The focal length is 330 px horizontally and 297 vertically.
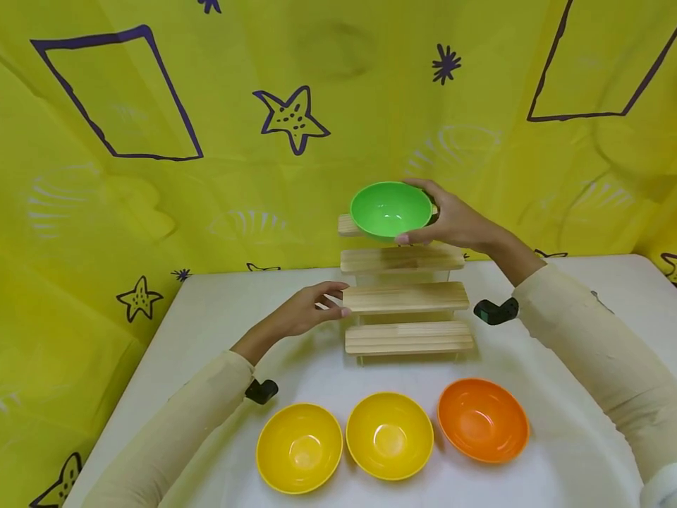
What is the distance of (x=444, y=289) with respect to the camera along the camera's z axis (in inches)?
21.42

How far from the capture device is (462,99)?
0.449 meters

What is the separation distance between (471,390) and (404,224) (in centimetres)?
27.8

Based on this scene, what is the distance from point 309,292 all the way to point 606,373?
36.8 cm

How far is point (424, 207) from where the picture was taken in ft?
1.569

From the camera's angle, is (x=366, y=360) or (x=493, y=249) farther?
(x=366, y=360)

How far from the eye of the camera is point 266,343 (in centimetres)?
46.9

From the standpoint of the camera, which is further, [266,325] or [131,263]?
[131,263]

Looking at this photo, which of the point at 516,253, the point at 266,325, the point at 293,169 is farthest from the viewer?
the point at 293,169

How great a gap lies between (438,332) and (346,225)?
241 millimetres

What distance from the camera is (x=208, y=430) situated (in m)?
0.396

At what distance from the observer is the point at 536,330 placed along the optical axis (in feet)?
1.240

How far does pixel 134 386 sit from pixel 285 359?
10.20 inches

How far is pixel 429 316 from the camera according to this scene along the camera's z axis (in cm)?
64.9

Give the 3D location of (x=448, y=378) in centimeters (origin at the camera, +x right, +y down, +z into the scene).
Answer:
(17.2, 21.8, 51.7)

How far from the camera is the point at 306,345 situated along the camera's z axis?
0.607 metres

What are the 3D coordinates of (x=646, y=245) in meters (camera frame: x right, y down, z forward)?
(0.609, -0.018, 0.639)

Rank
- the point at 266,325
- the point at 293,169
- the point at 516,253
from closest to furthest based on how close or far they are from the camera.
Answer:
the point at 516,253 → the point at 266,325 → the point at 293,169

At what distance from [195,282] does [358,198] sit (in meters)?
0.466

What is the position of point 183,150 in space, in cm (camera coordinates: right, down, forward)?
(-22.9, -17.0, 50.2)

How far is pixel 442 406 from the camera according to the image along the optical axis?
46.1 centimetres

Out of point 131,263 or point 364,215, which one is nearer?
point 364,215

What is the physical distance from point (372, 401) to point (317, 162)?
396 millimetres
